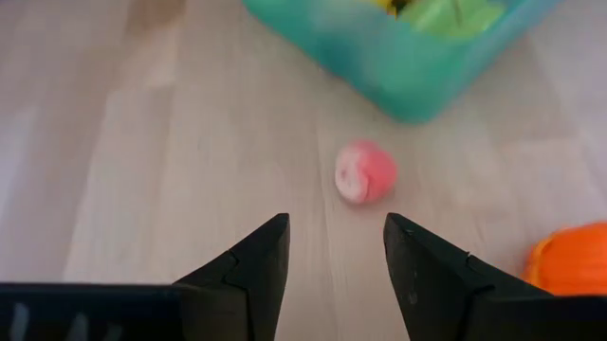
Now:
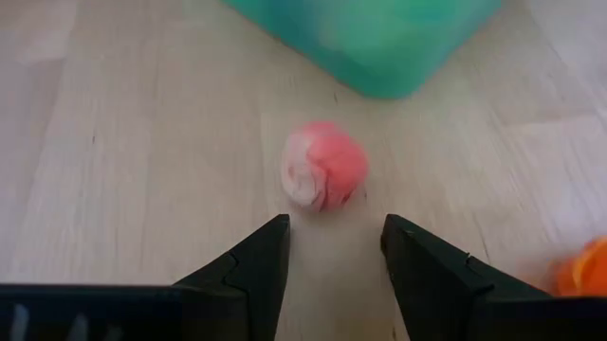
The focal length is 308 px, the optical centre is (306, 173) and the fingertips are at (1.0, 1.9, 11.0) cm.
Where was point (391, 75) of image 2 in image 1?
[416, 104]
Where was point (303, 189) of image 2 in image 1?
[352, 188]
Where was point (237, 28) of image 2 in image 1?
[298, 62]
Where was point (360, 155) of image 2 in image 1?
[392, 167]
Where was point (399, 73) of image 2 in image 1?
[423, 103]
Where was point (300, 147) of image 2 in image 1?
[350, 156]
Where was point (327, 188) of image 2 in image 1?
[368, 188]
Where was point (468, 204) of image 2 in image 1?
[470, 204]
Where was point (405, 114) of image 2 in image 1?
[426, 135]
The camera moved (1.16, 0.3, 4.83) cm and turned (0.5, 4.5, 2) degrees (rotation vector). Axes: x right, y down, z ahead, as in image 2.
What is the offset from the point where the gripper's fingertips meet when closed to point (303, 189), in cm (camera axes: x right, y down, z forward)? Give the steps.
Match in image 1: (352, 188)
Lens distortion: small
Without the rotation = (352, 188) rotated by (-0.5, -4.5, -2) degrees = (328, 189)
Disparity in x = 328 − 303 = 25 px
Pixels from centre = 328 − 306 = 22 px
Depth = (focal length × move right − pixels from centre × move ahead) ÷ disparity = (308 × 1.16 − 22 × 4.83) ÷ 25 = (357.28 − 106.26) ÷ 25 = 251.02 ÷ 25 = 10.0 cm
Right of the camera = (x − centre x) × depth ÷ focal length = (303 − 306) × 10.0 ÷ 308 = -0.1 cm
Down from the camera = (y − centre y) × depth ÷ focal length = (189 − 173) × 10.0 ÷ 308 = 0.5 cm
From the fingertips = (right, down, depth) − fingertips = (-0.1, 0.5, 10.0) − (1.0, 1.9, 11.0) = (-1.1, -1.4, -1.0) cm
Between the fingers? maybe
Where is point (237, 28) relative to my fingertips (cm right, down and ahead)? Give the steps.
Match in image 1: (298, 62)
Lens distortion: small
Without the rotation = (298, 62) rotated by (-0.5, -4.5, -2) degrees = (270, 65)
Disparity in y = 65 − 28 = 37 px
Pixels from centre = 65 − 173 = -108 px
Depth = (focal length × move down − pixels from centre × move ahead) ÷ disparity = (308 × 0.3 − (-108) × 4.83) ÷ 37 = (92.4 − (-521.64)) ÷ 37 = 614.04 ÷ 37 = 16.6 cm
Right of the camera = (x − centre x) × depth ÷ focal length = (237 − 306) × 16.6 ÷ 308 = -3.7 cm
Down from the camera = (y − centre y) × depth ÷ focal length = (28 − 173) × 16.6 ÷ 308 = -7.8 cm
From the fingertips = (right, down, depth) − fingertips = (-3.7, -7.8, 16.6) − (1.0, 1.9, 11.0) = (-4.7, -9.7, 5.6) cm
Between the fingers? no
